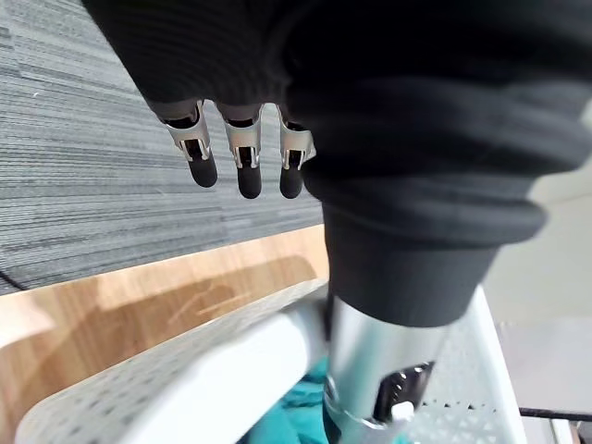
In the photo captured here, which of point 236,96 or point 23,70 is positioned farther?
point 23,70

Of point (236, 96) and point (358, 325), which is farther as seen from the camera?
point (236, 96)

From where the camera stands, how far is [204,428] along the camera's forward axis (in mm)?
62

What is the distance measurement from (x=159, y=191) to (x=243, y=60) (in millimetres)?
710

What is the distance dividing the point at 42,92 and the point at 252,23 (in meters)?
0.757

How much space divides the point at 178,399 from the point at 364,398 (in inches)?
1.64

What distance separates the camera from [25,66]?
0.545 metres

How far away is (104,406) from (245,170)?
5.65 inches

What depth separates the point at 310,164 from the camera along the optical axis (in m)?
0.063

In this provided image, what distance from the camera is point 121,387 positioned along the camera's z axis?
0.084 m

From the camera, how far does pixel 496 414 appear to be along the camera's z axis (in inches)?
8.01

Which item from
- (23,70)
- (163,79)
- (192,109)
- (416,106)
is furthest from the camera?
(23,70)

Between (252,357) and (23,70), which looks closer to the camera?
(252,357)

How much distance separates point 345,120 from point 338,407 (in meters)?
0.067

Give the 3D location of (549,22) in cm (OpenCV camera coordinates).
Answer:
(3.6, -3.0, 4.0)

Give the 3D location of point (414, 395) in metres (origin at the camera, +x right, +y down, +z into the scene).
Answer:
(0.026, 0.038, 0.065)

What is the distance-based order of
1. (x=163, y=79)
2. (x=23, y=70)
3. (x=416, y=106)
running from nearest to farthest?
(x=416, y=106)
(x=163, y=79)
(x=23, y=70)

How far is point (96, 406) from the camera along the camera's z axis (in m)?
0.079

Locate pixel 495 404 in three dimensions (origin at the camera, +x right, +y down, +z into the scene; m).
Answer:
(0.140, 0.127, 0.203)

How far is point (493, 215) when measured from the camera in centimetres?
5.1

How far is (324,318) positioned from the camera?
7.4 centimetres

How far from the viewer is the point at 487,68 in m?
0.045

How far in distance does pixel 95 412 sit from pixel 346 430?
0.066 metres
